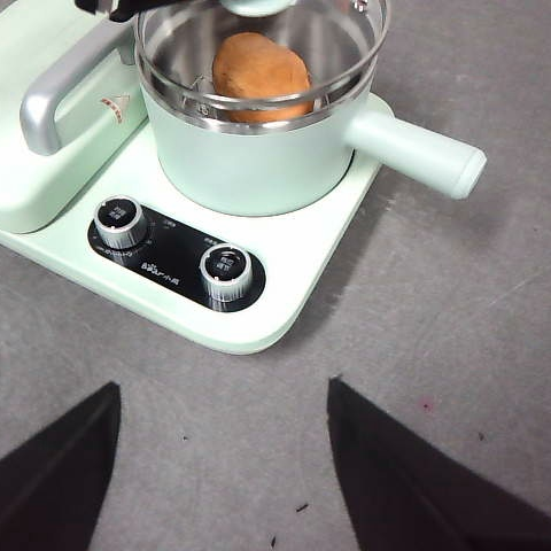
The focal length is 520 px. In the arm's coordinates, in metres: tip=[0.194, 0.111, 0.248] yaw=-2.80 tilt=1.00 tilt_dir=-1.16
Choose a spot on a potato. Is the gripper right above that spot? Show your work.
Potato: pixel (260, 70)
Spot straight below the gripper: (261, 550)
Error right in the picture ≈ 0.014 m
Error up in the picture ≈ 0.250 m
Picture right, in the arm's axes = (cos(yaw), sin(yaw)) = (cos(-2.80), sin(-2.80)) = (-0.942, -0.335)
Picture up, in the arm's axes = (-sin(yaw), cos(yaw)) = (0.335, -0.942)
Move = error right × picture right + error up × picture up = 0.014 × (-0.942, -0.335) + 0.250 × (0.335, -0.942) = (0.071, -0.240) m
New position = tip + move = (0.194, 0.111) + (0.071, -0.240) = (0.265, -0.129) m
Distance to move = √(0.071² + (-0.240)²) = 0.250 m
Lined up (within 0.02 m)? 0.250 ≥ 0.02, so no
